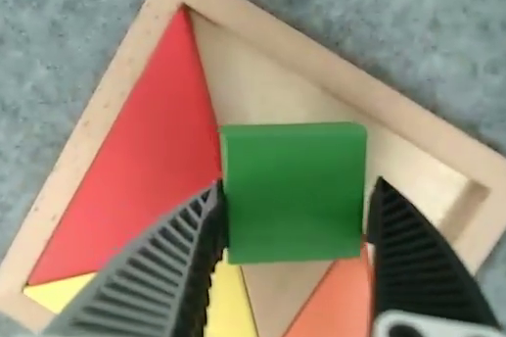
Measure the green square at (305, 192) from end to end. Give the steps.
True size ≈ 3.7 cm
Endpoints: (225, 194), (363, 191)
Size in pixels = √((363 - 225)² + (194 - 191)²) = 138 px
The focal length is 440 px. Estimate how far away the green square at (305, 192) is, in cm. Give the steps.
Depth = focal length · true size / size in pixels = 440 · 3.7 / 138 = 11.8 cm
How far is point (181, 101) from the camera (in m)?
0.131
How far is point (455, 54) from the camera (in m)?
0.132
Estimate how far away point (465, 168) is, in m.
0.128
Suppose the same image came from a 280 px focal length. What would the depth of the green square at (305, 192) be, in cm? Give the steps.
Depth = focal length · true size / size in pixels = 280 · 3.7 / 138 = 7.5 cm
